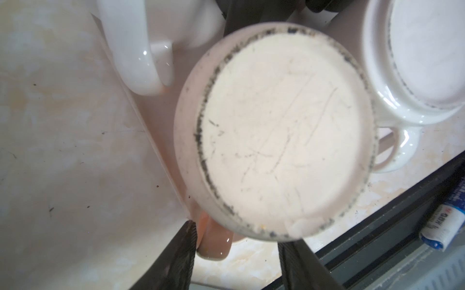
Prompt: Treated as a south-up map, would the white mug at x=404, y=38 lie to the south of the handle at x=407, y=135?
A. no B. yes
Response: B

Prompt: Where would the handle at x=407, y=135 land, bottom or top, once the image is given a quarter-turn clockwise?
A. bottom B. top
Response: A

